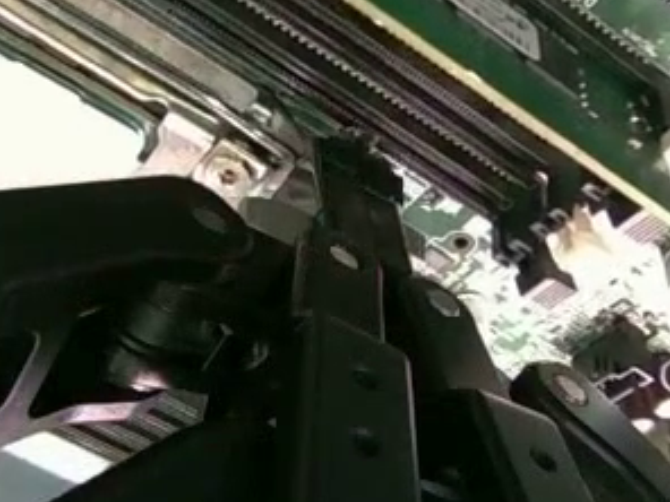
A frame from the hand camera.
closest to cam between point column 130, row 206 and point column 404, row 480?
Point column 404, row 480
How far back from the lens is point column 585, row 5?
Around 13.5 cm
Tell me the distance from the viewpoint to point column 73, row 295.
Around 9.5 cm
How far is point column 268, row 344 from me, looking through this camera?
Around 10.7 cm
